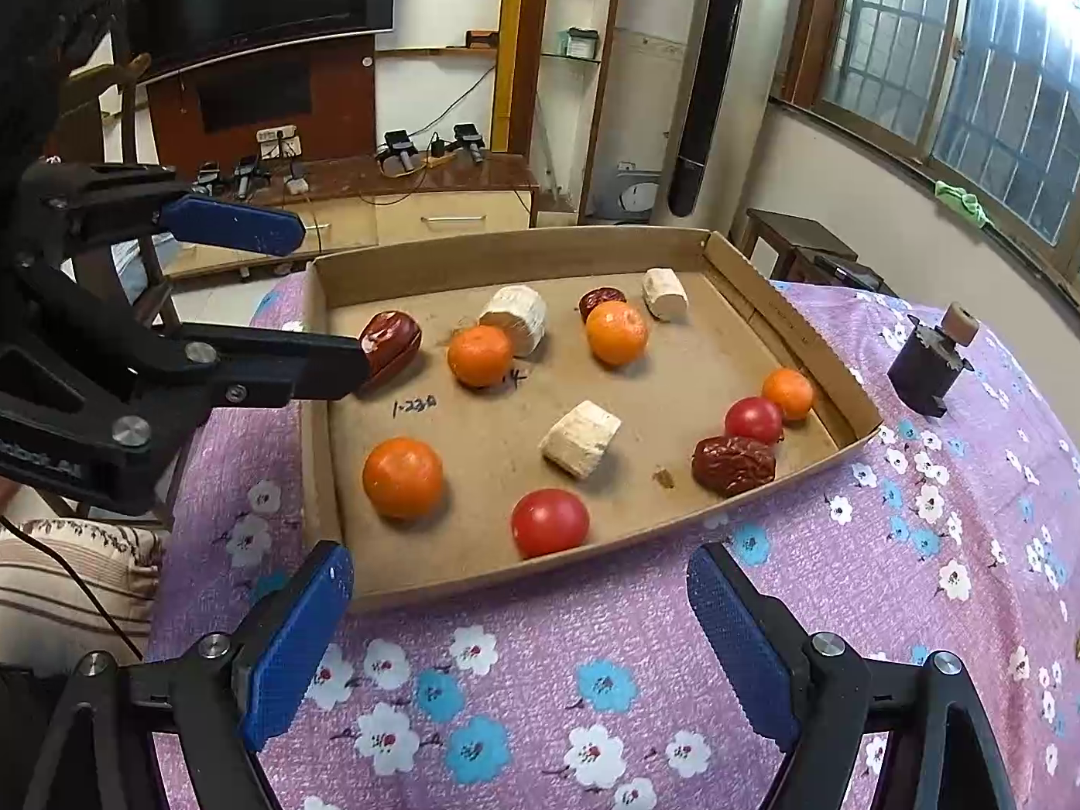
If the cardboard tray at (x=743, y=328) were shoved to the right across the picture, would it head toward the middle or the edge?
The edge
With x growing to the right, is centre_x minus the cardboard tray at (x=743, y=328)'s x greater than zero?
No
